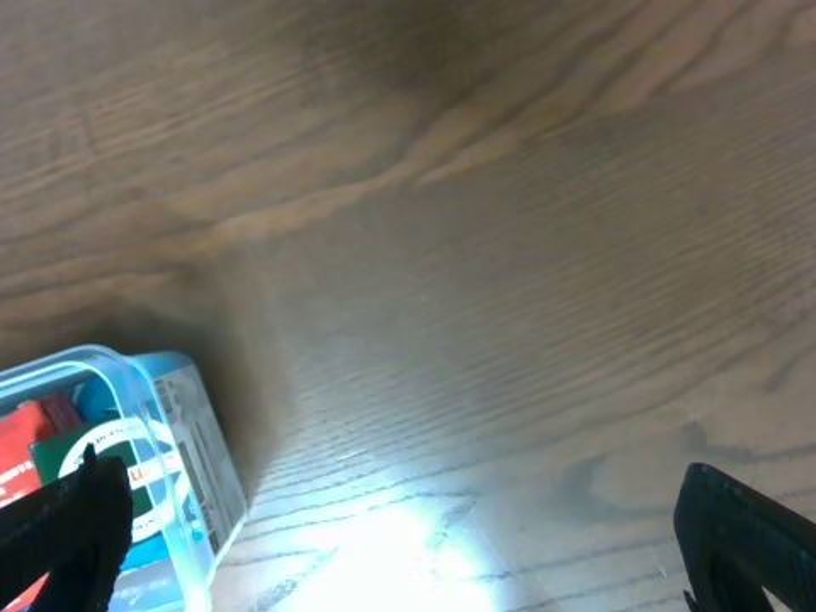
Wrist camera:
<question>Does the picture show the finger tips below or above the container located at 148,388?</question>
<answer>below</answer>
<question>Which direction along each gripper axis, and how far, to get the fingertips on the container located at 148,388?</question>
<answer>left by 11.7 cm, down by 6.8 cm, forward by 13.9 cm</answer>
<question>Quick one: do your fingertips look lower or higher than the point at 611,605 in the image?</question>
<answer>higher</answer>
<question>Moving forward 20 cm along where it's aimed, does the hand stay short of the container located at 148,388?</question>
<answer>no</answer>
